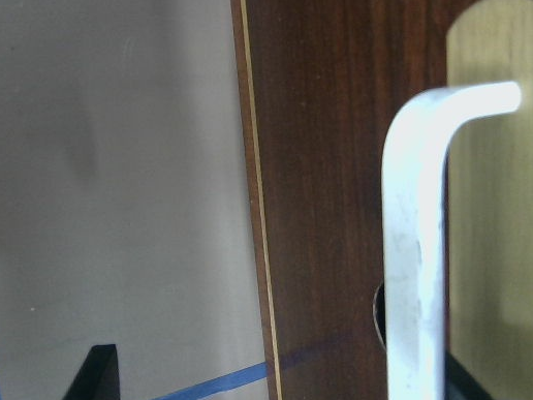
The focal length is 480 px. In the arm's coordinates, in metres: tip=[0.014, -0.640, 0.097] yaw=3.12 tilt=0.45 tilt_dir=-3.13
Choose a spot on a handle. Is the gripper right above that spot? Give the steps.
Handle: pixel (417, 262)
Spot straight below the gripper: (163, 274)
Gap right in the picture ≈ 0.012 m
Gap up in the picture ≈ 0.042 m
Picture right, in the arm's axes = (cos(yaw), sin(yaw)) = (cos(3.12), sin(3.12)) = (-1.000, 0.022)
Picture up, in the arm's axes = (-sin(yaw), cos(yaw)) = (-0.022, -1.000)
Move = gap right × picture right + gap up × picture up = 0.012 × (-1.000, 0.022) + 0.042 × (-0.022, -1.000) = (-0.013, -0.042) m
New position = tip + move = (0.014, -0.640) + (-0.013, -0.042) = (0.001, -0.682) m
Length of the move = √((-0.013)² + (-0.042)²) = 0.044 m
Lined up (within 0.02 m)? 0.044 ≥ 0.02, so no
